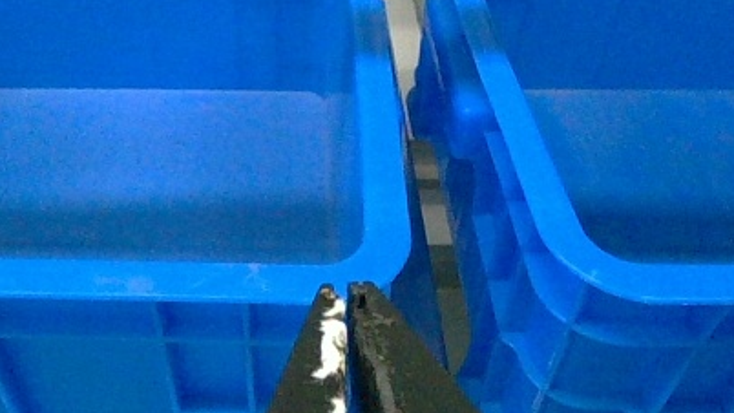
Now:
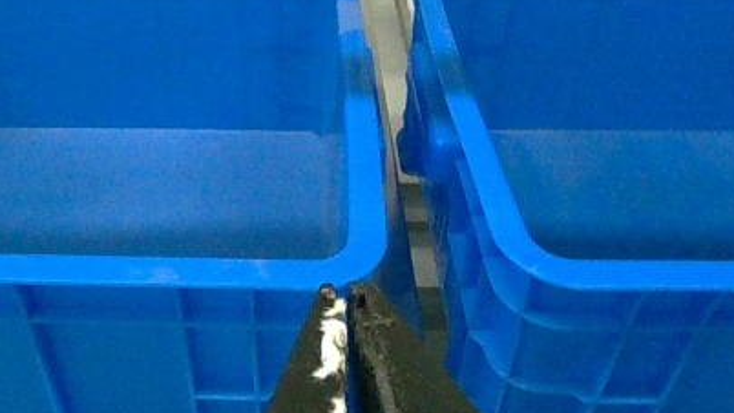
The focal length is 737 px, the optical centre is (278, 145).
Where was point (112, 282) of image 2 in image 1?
[74, 293]
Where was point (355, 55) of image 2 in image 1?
[366, 8]
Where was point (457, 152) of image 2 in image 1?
[488, 123]
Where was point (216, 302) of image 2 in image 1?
[203, 314]
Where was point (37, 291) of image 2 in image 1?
out of view
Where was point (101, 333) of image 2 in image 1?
[66, 347]
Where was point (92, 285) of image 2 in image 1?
[50, 297]
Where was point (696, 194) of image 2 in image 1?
out of view
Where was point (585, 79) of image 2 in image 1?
[616, 34]
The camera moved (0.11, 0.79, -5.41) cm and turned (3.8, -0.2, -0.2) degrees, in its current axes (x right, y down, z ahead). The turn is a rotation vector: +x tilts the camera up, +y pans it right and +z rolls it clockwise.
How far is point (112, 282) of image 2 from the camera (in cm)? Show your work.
In image 1: (74, 293)
Lens distortion: small
With the camera's turn undone = (74, 293) rotated by (-3.8, 0.2, 0.2) degrees = (73, 344)
Disparity in y = 344 - 282 = 62 px
Pixels from centre = 344 - 145 = 199 px
Depth = (focal length · move down - pixels from centre · move ahead) / disparity = (737 · 0.79 - 199 · (-5.41)) / 62 = (582.23 - (-1076.59)) / 62 = 1658.82 / 62 = 26.8 cm
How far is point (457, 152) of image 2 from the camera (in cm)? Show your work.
In image 1: (488, 123)
Lens distortion: small
With the camera's turn undone = (488, 123) rotated by (-3.8, 0.2, 0.2) degrees = (491, 173)
Disparity in x = 491 - 457 = 34 px
Pixels from centre = 491 - 278 = 213 px
Depth = (focal length · move right - pixels from centre · move ahead) / disparity = (737 · 0.11 - 213 · (-5.41)) / 34 = (81.07 - (-1152.33)) / 34 = 1233.4 / 34 = 36.3 cm
